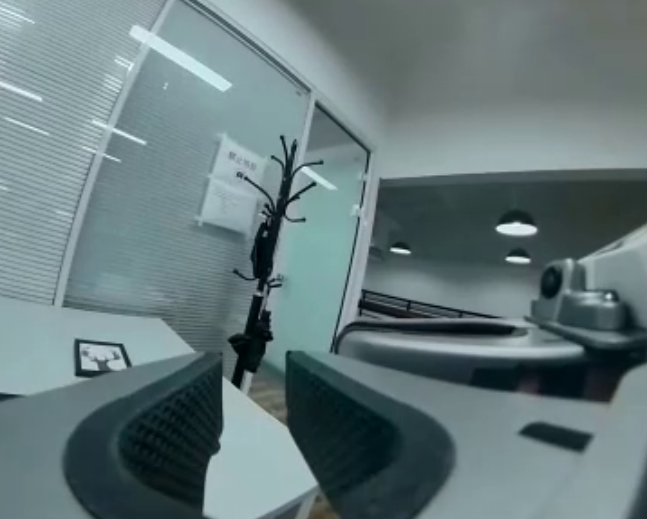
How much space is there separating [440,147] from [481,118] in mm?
424

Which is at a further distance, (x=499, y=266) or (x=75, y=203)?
(x=499, y=266)

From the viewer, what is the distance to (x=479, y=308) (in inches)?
208.82

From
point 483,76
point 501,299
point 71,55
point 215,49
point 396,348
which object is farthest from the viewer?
point 501,299

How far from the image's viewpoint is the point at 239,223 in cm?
136.4

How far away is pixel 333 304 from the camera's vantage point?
2246mm

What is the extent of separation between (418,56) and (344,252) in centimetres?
228.1

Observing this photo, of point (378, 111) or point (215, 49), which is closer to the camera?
point (215, 49)

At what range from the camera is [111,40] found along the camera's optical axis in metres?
0.69

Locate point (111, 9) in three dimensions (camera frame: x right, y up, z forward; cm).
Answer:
(-87.8, 109.4, 63.9)

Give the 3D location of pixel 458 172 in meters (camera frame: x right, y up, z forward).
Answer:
(1.079, 0.641, 2.051)

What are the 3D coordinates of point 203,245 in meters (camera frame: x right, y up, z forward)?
(-0.578, 0.060, 1.232)

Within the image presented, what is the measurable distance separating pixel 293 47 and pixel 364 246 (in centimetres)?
164.9

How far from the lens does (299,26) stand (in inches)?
60.32

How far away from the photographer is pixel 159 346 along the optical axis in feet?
2.65

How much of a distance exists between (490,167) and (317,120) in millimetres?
1352

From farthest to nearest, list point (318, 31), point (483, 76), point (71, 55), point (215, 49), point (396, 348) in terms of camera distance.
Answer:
point (483, 76) → point (318, 31) → point (215, 49) → point (71, 55) → point (396, 348)

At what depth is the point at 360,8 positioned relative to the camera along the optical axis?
6.497 feet

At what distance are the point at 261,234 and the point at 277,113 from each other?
803mm

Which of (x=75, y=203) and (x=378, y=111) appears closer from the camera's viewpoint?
(x=75, y=203)

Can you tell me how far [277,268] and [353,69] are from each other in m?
1.84

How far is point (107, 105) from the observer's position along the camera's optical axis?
760mm

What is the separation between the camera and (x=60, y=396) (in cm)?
5.3
